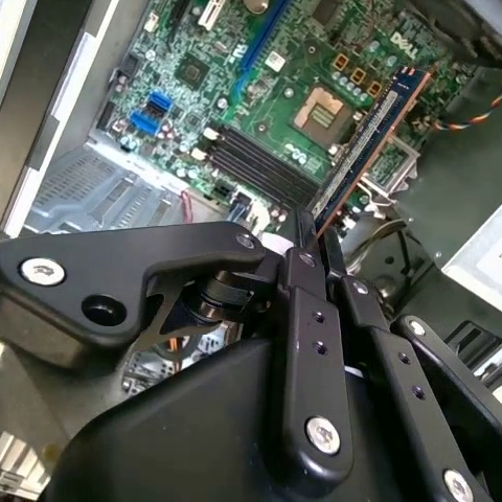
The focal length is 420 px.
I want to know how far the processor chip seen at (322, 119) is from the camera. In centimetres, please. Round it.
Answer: 36 centimetres
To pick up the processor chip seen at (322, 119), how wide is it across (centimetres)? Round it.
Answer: 4 centimetres
